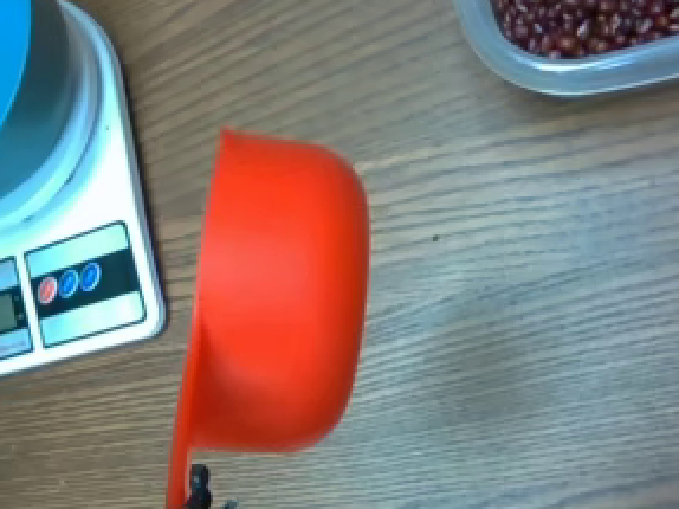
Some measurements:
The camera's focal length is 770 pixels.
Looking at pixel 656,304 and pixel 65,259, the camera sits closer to pixel 656,304.
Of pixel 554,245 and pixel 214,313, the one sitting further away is pixel 554,245.
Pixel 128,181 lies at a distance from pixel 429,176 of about 15 cm.
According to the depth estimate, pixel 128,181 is 40 cm from the camera.
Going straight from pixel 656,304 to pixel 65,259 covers 28 cm.
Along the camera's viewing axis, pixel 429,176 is 38 cm out.
